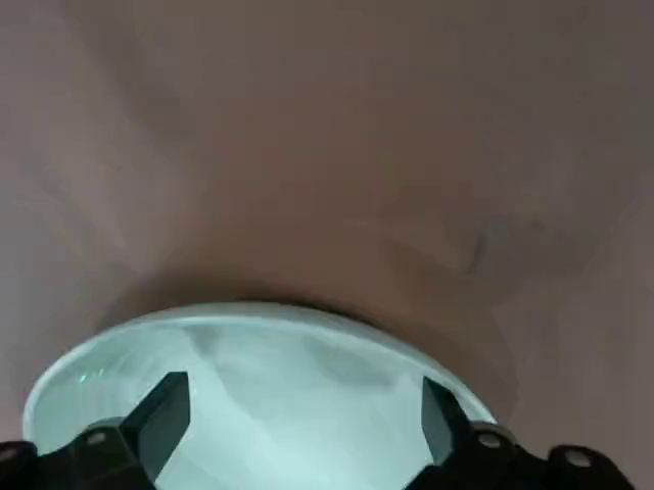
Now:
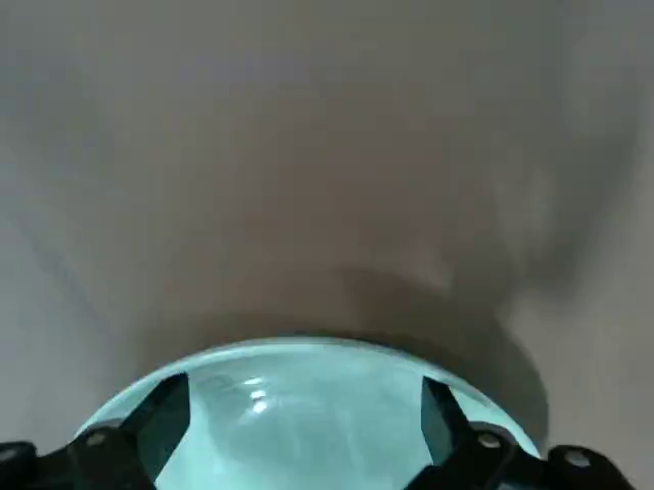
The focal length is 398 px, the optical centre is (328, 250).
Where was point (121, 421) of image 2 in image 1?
on the gripper
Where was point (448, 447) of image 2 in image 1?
on the gripper
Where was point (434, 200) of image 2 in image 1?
out of view
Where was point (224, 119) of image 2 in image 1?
out of view
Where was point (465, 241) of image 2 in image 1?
out of view
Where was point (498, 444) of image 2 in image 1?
on the gripper
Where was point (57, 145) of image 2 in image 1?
out of view
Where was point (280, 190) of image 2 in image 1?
out of view
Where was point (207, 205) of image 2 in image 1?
out of view
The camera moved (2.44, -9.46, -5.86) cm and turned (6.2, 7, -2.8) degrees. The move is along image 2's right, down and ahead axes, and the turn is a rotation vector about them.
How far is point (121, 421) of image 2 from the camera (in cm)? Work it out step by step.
Match in image 1: it moves with the camera, so can't triangulate
Estimated depth ≈ 11.1 cm
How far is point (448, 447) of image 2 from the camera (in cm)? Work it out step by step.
Match in image 1: it moves with the camera, so can't triangulate
Estimated depth ≈ 10.6 cm
